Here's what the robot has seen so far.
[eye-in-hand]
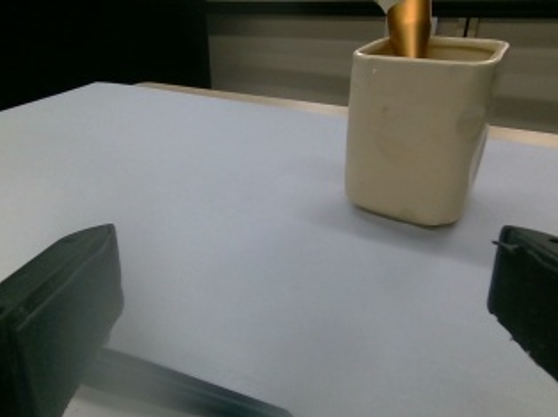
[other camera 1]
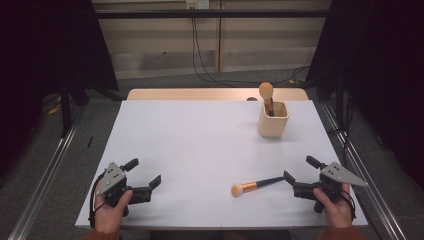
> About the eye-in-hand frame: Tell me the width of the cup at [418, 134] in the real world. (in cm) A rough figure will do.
8 centimetres.
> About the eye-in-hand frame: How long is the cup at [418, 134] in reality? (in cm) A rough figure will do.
13 centimetres.
